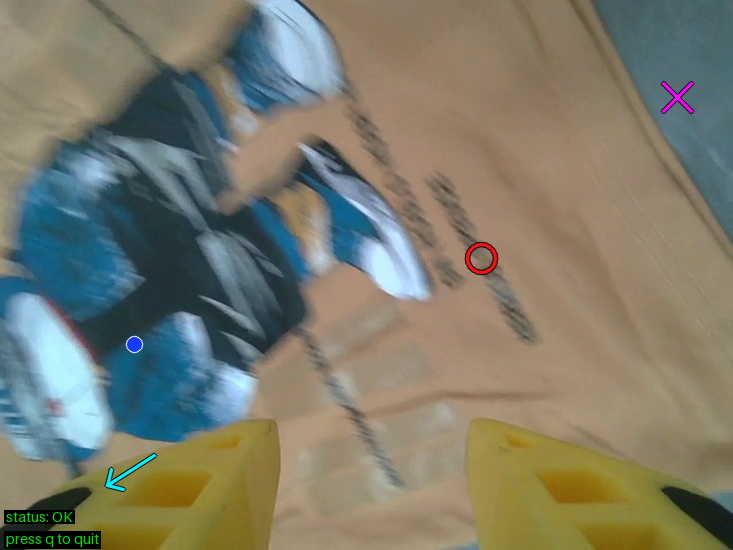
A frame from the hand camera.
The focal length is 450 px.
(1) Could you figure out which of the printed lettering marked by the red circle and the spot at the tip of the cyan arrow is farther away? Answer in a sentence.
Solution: Measured from the camera, the farther of the printed lettering marked by the red circle and the spot at the tip of the cyan arrow is the printed lettering marked by the red circle.
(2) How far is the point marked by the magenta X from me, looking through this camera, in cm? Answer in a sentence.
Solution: From the viewpoint of this photo, the point marked by the magenta X is 14.4 cm away.
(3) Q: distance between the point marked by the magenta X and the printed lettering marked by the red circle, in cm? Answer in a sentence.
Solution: The point marked by the magenta X and the printed lettering marked by the red circle are 8.3 cm apart.
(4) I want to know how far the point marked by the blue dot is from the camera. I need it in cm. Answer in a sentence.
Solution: The point marked by the blue dot sits 26.9 cm from the camera.
